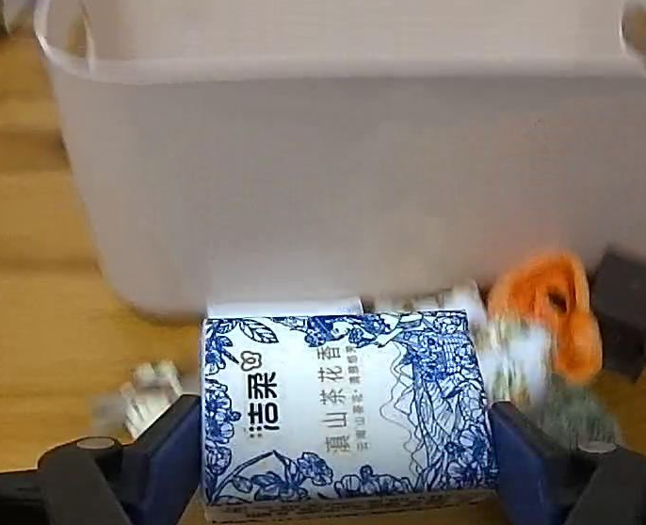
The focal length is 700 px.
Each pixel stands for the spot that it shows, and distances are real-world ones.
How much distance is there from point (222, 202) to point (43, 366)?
0.10 meters

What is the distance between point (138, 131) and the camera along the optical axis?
200 millimetres

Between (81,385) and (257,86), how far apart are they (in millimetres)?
134

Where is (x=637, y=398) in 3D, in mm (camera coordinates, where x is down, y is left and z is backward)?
(56, -127, -262)

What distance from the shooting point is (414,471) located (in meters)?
0.14

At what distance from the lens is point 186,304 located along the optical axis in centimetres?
26.2

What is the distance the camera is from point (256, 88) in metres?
0.19

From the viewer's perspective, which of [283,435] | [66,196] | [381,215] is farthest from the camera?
[66,196]

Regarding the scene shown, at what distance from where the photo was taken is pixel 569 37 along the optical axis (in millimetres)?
401

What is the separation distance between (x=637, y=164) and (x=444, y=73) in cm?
9.8

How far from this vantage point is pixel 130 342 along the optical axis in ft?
0.88

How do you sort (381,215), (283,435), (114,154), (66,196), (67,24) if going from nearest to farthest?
(283,435) < (114,154) < (381,215) < (67,24) < (66,196)

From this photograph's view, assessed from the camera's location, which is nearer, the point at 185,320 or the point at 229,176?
the point at 229,176

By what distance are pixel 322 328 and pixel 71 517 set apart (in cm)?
8.4

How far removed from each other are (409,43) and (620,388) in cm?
24.2

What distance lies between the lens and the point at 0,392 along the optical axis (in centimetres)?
24.6

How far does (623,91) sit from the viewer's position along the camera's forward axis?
21.6 cm

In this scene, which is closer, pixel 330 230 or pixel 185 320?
pixel 330 230

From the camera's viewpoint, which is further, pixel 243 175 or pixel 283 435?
pixel 243 175

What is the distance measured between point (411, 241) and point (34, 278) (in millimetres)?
164

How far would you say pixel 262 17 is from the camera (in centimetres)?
38.0

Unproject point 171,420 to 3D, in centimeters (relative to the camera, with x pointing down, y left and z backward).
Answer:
(3.0, 2.9, -13.2)

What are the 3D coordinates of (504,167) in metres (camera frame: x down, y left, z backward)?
(-0.032, -0.061, -0.231)
